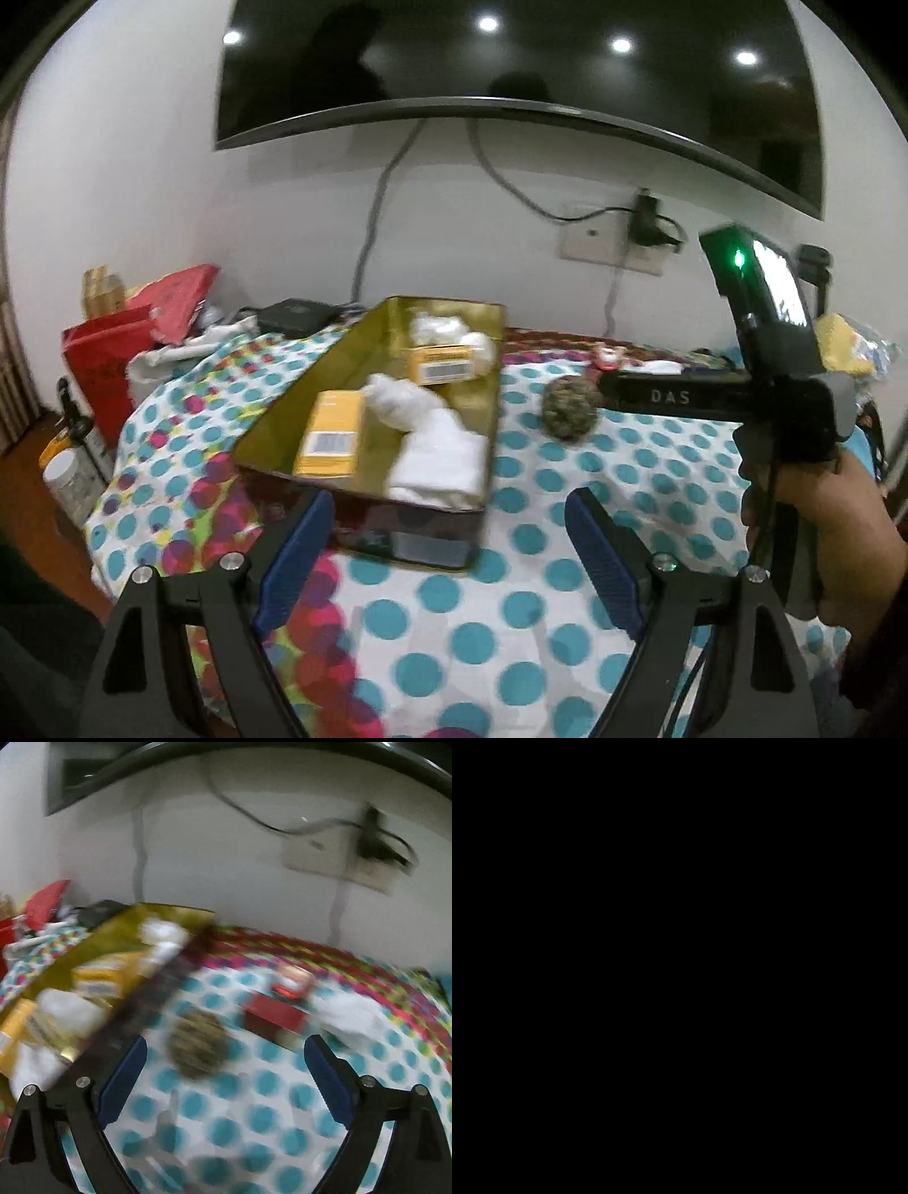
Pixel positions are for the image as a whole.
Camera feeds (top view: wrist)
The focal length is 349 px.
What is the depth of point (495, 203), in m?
0.44
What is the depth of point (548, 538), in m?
0.20
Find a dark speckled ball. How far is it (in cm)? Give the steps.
Location: (569, 408)
Opposite edges: (562, 442), (577, 374)
Size in the image = √((577 - 562)² + (442 - 374)²) = 70 px
Real size ≈ 5.9 cm
Depth = focal length · real size / size in the image = 349 · 5.9 / 70 = 29.4 cm
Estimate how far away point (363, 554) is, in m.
0.19
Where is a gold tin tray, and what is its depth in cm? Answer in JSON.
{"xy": [346, 353], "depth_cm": 34.3}
